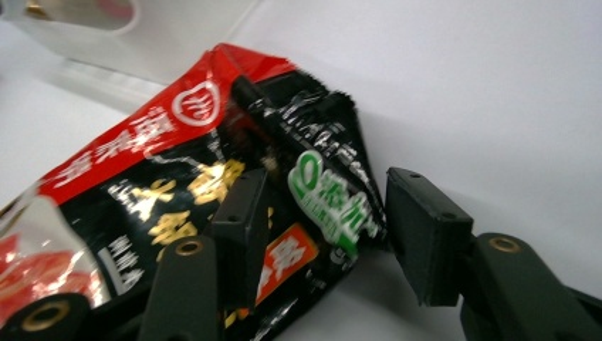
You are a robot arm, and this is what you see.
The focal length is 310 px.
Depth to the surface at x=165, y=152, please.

About 10.4 cm from the camera.

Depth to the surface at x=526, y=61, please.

About 13.8 cm from the camera.

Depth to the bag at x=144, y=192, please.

About 9.9 cm from the camera.

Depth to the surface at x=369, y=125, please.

About 14.9 cm from the camera.

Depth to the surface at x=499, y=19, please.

About 15.4 cm from the camera.

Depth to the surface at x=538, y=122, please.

About 12.3 cm from the camera.

